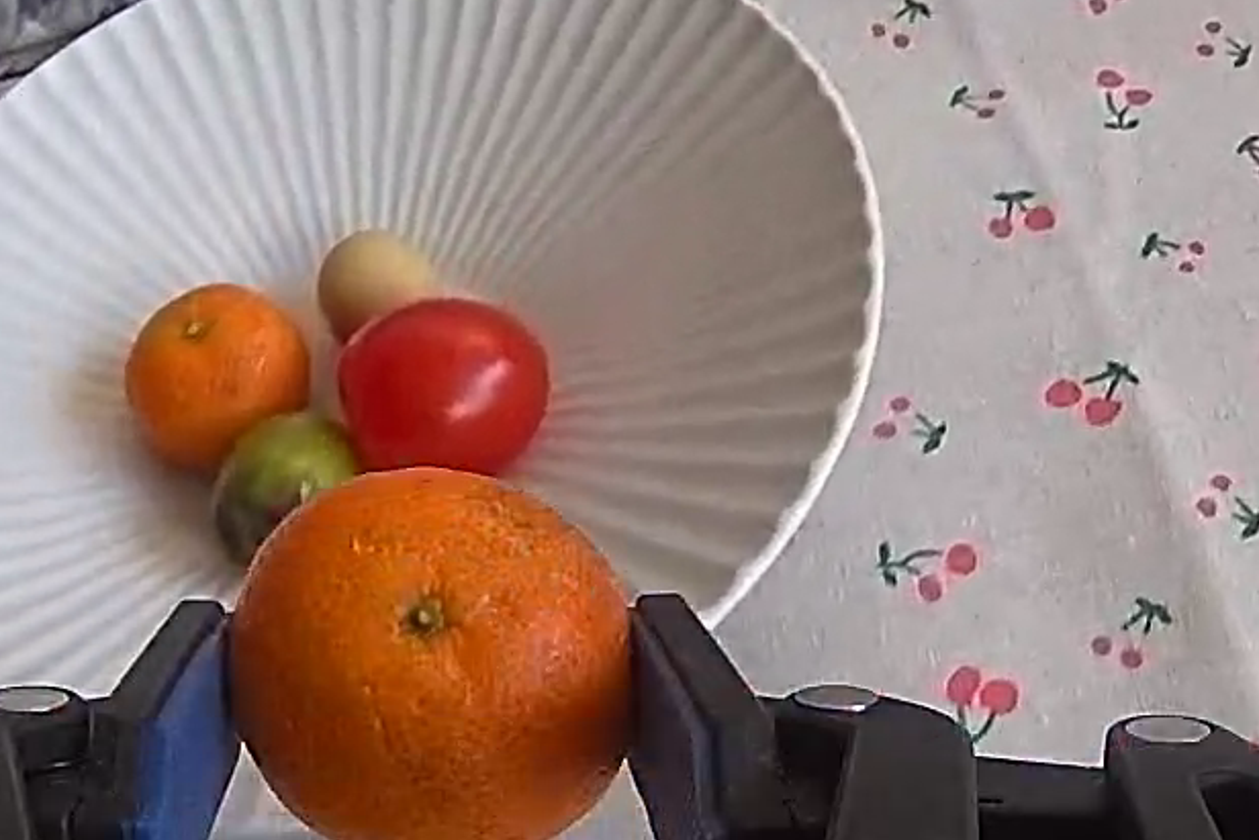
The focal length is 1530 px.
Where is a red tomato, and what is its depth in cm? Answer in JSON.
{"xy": [436, 381], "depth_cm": 27.0}
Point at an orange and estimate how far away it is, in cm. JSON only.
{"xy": [426, 638], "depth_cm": 12.2}
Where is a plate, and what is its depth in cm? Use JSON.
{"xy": [608, 150], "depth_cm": 30.8}
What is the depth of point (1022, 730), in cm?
23.0
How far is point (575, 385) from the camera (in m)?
0.286
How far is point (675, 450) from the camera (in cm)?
25.5
